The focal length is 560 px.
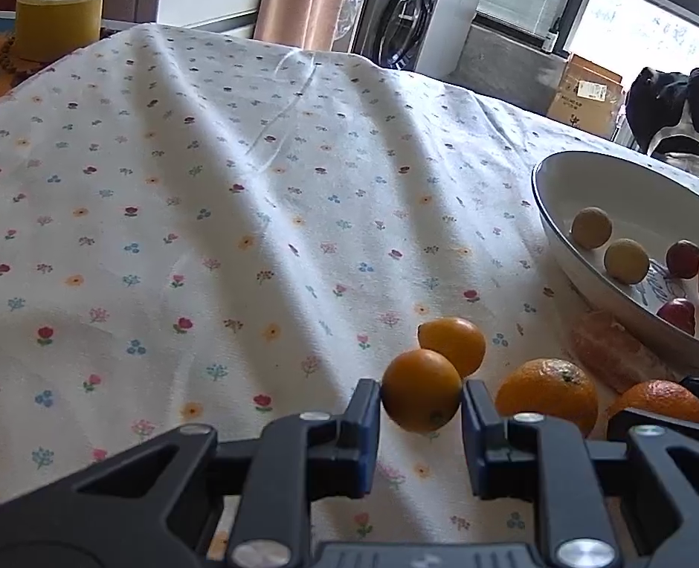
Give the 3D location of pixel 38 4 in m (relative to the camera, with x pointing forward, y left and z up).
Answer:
(0.354, 0.261, 0.218)

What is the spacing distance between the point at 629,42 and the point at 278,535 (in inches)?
116.68

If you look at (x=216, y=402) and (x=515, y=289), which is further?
(x=515, y=289)

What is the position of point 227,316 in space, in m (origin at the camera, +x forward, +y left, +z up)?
(0.221, 0.050, -0.013)

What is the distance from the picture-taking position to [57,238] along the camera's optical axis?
0.229 meters

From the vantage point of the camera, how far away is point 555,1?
2.413 meters

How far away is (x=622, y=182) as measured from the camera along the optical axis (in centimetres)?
35.6

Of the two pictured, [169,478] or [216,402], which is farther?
[216,402]

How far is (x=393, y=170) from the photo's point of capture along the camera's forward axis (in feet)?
1.133

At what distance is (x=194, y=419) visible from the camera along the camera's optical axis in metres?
0.183

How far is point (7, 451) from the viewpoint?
0.153 m

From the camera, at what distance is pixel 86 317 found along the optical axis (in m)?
0.201

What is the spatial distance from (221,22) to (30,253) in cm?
96.2

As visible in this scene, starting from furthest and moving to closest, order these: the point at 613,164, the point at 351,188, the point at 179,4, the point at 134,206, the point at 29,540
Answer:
the point at 179,4 > the point at 613,164 > the point at 351,188 > the point at 134,206 > the point at 29,540

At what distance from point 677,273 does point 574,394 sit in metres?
0.188

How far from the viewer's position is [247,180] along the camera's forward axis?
0.917 ft

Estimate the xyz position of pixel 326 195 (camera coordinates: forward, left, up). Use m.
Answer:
(0.307, 0.014, 0.049)

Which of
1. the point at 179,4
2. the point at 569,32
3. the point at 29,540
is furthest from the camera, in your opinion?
the point at 569,32

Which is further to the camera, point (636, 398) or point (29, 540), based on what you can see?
point (636, 398)

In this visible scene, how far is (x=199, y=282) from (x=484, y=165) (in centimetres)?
23.8

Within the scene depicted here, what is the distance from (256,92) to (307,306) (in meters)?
0.236

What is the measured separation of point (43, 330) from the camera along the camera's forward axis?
0.627 ft

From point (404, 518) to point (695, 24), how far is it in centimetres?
289.8
